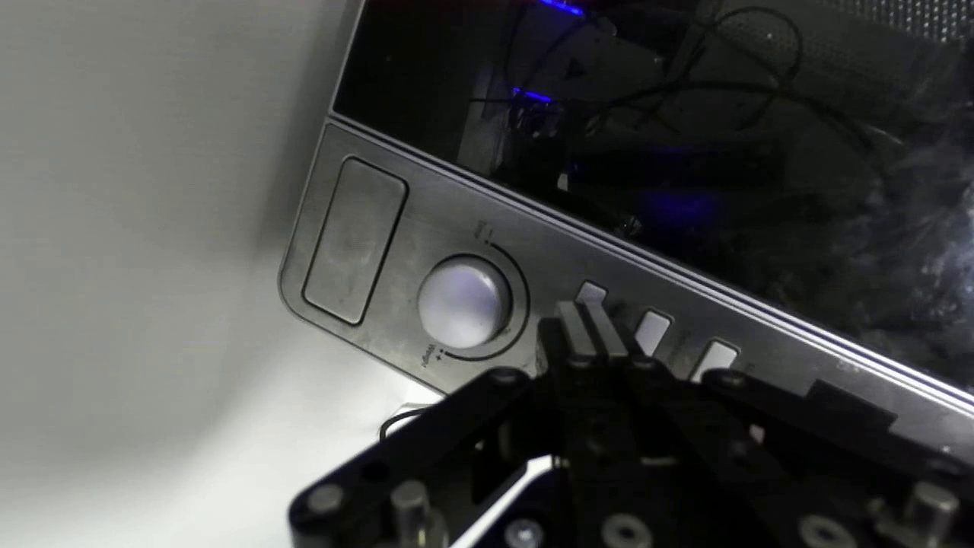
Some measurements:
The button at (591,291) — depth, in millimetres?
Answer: Roughly 184 millimetres.
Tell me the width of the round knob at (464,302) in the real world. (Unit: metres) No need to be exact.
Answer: Roughly 0.03 metres.
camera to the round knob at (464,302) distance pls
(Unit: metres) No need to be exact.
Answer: Roughly 0.19 metres.
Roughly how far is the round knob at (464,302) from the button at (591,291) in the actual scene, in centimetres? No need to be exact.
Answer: Roughly 4 centimetres.
